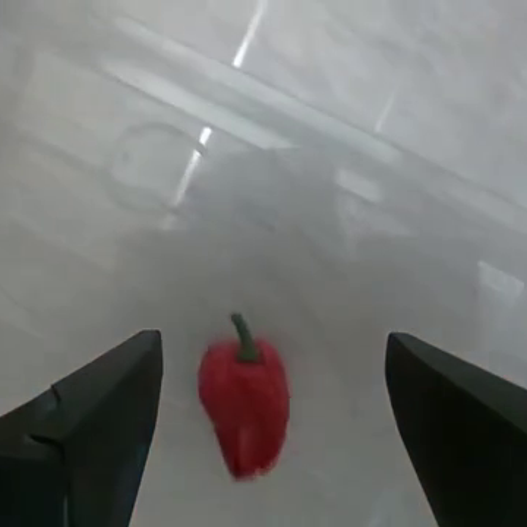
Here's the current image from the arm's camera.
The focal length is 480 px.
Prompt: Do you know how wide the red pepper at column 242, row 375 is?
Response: 24 mm.

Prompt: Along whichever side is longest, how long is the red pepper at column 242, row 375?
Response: 37 mm.

